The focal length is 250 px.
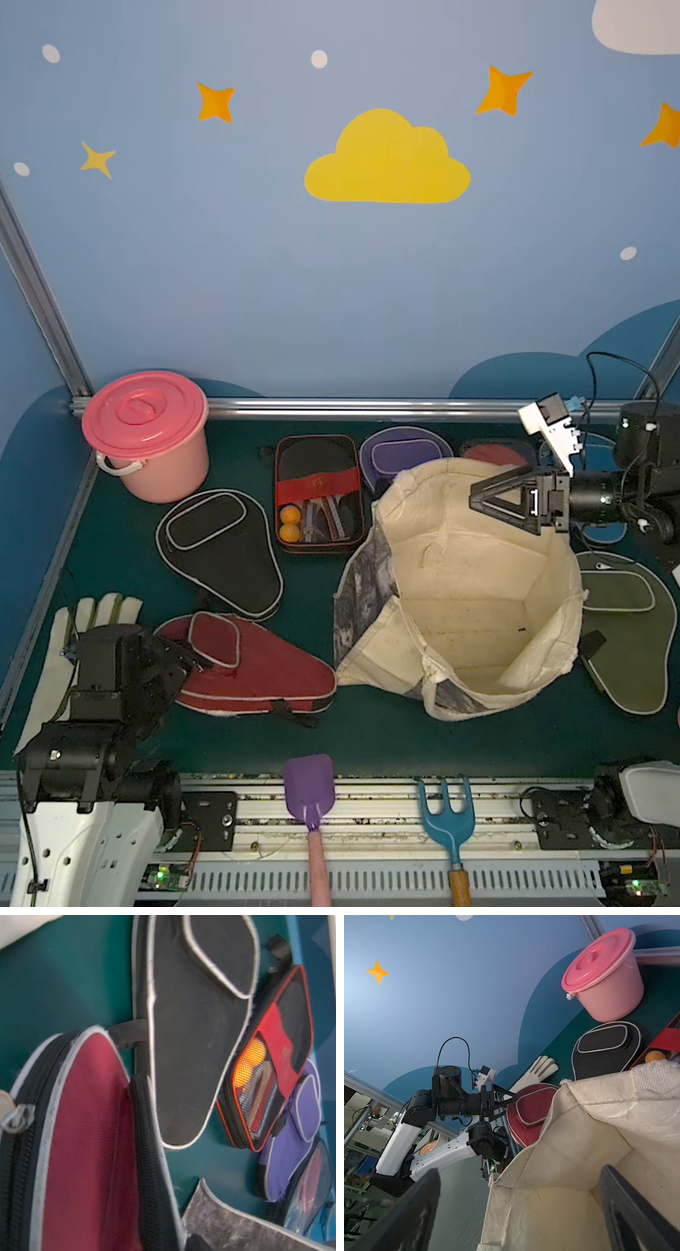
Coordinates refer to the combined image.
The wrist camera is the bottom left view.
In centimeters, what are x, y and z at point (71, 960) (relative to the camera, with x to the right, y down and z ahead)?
(-7.8, -9.4, 19.5)

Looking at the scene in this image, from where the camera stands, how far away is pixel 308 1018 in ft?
1.742

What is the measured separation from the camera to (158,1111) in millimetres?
247

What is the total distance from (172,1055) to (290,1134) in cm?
39.0

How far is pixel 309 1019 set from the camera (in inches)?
21.11

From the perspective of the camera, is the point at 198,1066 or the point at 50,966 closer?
the point at 50,966

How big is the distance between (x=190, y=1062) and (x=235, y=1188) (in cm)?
25.3

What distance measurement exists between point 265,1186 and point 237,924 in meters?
0.385

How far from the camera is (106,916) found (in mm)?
219

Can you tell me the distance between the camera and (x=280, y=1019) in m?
0.440

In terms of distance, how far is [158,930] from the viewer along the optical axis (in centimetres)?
22.6

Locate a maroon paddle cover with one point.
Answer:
[84,1161]

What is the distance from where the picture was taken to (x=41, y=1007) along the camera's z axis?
176 mm

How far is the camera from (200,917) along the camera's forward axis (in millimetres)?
257

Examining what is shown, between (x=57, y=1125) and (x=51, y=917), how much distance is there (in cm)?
16.2

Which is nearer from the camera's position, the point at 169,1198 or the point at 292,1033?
the point at 169,1198

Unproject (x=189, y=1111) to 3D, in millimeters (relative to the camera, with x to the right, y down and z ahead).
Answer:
(19, 29, 283)
